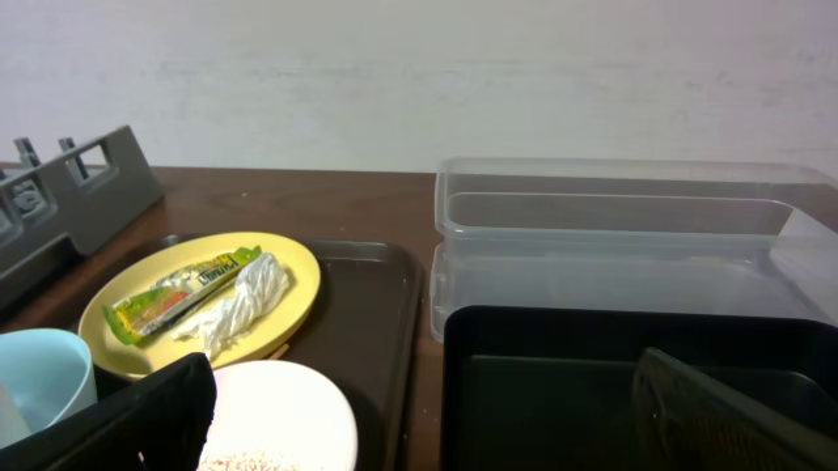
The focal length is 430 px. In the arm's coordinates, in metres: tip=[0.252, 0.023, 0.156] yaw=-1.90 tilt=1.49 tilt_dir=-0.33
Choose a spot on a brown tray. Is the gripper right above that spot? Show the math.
Brown tray: at (350, 342)
Going straight down, the gripper lands: below the image
Offset right in the image ≈ -0.058 m
Offset up in the image ≈ 0.182 m
Image right, in the arm's axes = (cos(yaw), sin(yaw)) = (cos(-1.90), sin(-1.90)) = (-0.323, -0.946)
Image up, in the arm's axes = (-sin(yaw), cos(yaw)) = (0.946, -0.323)
Move = offset right × image right + offset up × image up = -0.058 × (-0.323, -0.946) + 0.182 × (0.946, -0.323) = (0.191, -0.004) m
Target = tip + move = (0.252, 0.023) + (0.191, -0.004) = (0.443, 0.019) m
Length of the move = √(0.191² + (-0.004)²) = 0.191 m
Lined up (within 0.02 m)? 0.191 ≥ 0.02, so no
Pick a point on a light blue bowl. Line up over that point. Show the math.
Light blue bowl: at (45, 353)
Going straight down, the gripper lands: below the image
Offset right in the image ≈ -0.247 m
Offset up in the image ≈ 0.134 m
Image right, in the arm's axes = (cos(yaw), sin(yaw)) = (cos(-1.90), sin(-1.90)) = (-0.323, -0.946)
Image up, in the arm's axes = (-sin(yaw), cos(yaw)) = (0.946, -0.323)
Move = offset right × image right + offset up × image up = -0.247 × (-0.323, -0.946) + 0.134 × (0.946, -0.323) = (0.207, 0.190) m
Target = tip + move = (0.252, 0.023) + (0.207, 0.190) = (0.459, 0.213) m
Length of the move = √(0.207² + 0.190²) = 0.281 m
Lined up to begin with (within 0.02 m)? 0.281 ≥ 0.02, so no
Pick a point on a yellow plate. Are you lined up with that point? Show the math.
Yellow plate: at (128, 360)
Going straight down, the gripper lands: below the image
Offset right in the image ≈ -0.216 m
Offset up in the image ≈ 0.157 m
Image right, in the arm's axes = (cos(yaw), sin(yaw)) = (cos(-1.90), sin(-1.90)) = (-0.323, -0.946)
Image up, in the arm's axes = (-sin(yaw), cos(yaw)) = (0.946, -0.323)
Move = offset right × image right + offset up × image up = -0.216 × (-0.323, -0.946) + 0.157 × (0.946, -0.323) = (0.218, 0.154) m
Target = tip + move = (0.252, 0.023) + (0.218, 0.154) = (0.470, 0.177) m
Length of the move = √(0.218² + 0.154²) = 0.267 m
Lined up (within 0.02 m)? 0.267 ≥ 0.02, so no
